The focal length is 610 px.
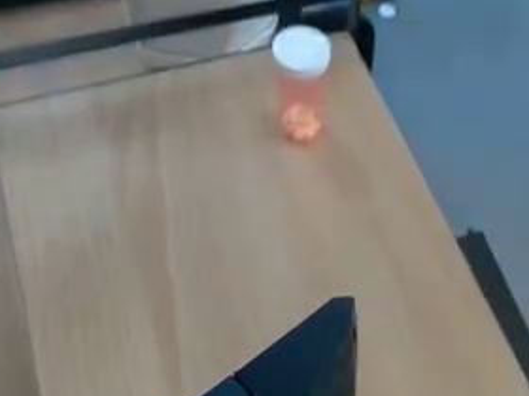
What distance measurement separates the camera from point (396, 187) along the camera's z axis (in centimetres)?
31.6

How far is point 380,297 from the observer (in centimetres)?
28.6

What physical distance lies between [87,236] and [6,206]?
0.04 metres

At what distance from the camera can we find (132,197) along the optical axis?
320mm

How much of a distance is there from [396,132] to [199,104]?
0.352 ft

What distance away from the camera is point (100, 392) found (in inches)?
10.73

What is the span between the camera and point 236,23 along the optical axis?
0.38 metres

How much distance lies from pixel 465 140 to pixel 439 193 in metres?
0.19

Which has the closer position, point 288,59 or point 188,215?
point 288,59

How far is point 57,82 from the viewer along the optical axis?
357 millimetres

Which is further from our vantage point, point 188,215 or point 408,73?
point 408,73

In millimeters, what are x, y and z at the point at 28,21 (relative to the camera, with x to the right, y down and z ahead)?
(-194, -151, 583)

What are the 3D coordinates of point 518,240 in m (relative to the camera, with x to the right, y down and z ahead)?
(0.610, 0.102, 1.390)

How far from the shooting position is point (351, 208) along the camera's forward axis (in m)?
0.31

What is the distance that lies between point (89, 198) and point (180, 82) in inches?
3.24

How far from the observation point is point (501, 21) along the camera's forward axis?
69.51 inches

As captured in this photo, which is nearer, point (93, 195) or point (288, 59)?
point (288, 59)

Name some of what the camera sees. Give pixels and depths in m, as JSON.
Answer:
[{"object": "pink bottle", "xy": [299, 89], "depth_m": 0.303}]
